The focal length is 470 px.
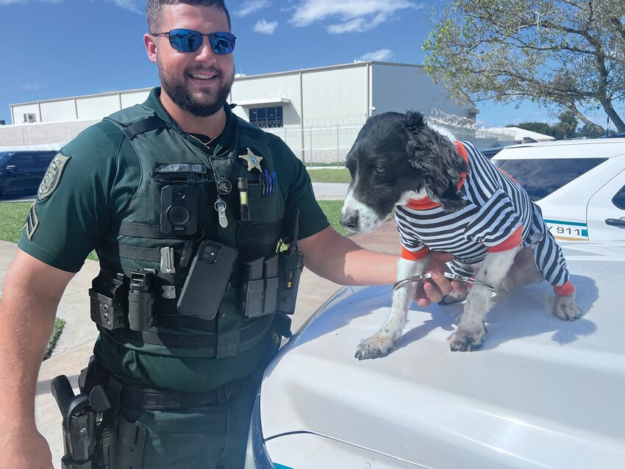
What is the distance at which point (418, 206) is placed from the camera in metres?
2.06

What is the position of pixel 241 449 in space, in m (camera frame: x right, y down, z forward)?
(-0.29, 0.89, 1.95)

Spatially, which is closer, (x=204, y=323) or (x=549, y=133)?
(x=204, y=323)

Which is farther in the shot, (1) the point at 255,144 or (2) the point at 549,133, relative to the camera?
(2) the point at 549,133

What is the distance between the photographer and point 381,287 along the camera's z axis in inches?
95.3

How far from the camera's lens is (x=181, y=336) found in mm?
1802

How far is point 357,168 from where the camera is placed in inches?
86.0

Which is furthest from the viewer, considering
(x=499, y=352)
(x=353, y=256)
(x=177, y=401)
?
(x=353, y=256)

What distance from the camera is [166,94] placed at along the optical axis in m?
1.96

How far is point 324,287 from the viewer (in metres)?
5.98

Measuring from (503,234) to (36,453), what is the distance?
6.10ft

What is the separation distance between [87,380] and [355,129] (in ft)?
92.9

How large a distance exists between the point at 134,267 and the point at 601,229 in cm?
431

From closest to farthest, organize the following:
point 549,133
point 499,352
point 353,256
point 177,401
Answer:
point 499,352 < point 177,401 < point 353,256 < point 549,133

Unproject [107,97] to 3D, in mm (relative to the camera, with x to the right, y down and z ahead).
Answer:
(-18929, -12676, 43562)

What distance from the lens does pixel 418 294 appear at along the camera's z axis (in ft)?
6.68

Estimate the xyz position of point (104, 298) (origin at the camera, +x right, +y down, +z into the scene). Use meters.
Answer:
(-0.76, 0.23, 1.73)

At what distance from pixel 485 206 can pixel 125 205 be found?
138 centimetres

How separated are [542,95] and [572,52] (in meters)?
1.32

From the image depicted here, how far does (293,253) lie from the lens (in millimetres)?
2121

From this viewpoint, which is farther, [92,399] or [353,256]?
[353,256]

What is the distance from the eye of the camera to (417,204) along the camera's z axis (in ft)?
6.79

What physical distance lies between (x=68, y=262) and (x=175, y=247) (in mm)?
364
